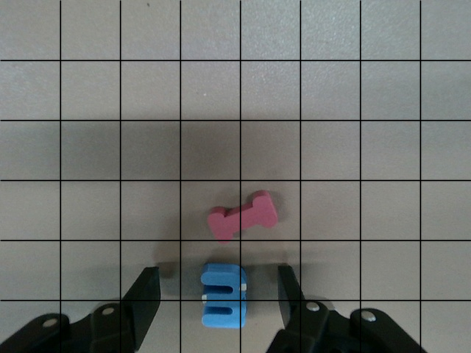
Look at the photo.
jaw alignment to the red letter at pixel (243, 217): right 1.4 cm, up 4.4 cm
